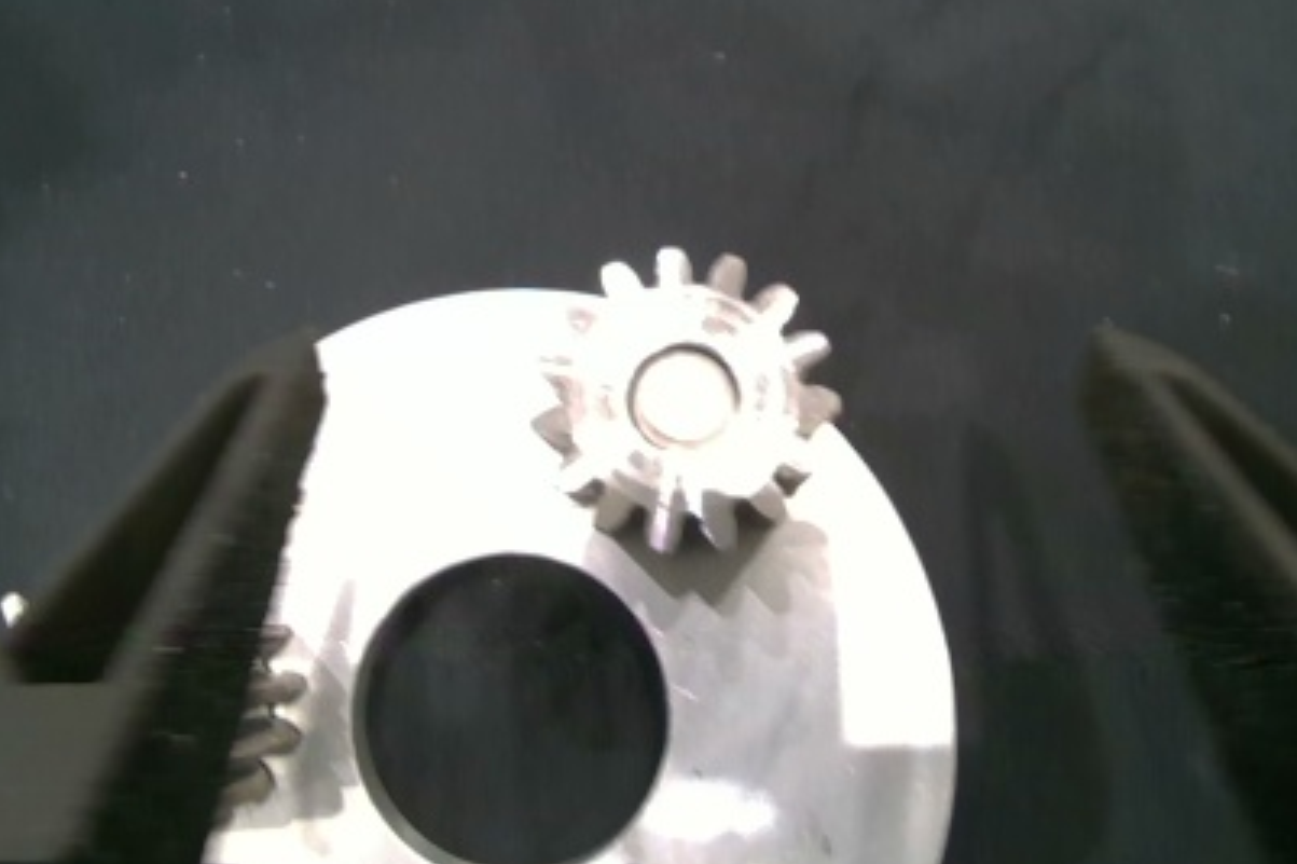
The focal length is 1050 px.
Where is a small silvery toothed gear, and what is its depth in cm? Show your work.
Position in the image: (680, 422)
Endpoints: (611, 533), (743, 292)
Apparent size = √((743 − 611)² + (533 − 292)²) = 275 px
True size ≈ 3.5 cm
Distance from the camera = focal length × true size ÷ apparent size = 1050 × 3.5 ÷ 275 = 13.4 cm
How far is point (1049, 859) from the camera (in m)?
0.160
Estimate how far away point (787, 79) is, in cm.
18.4
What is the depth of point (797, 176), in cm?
18.1
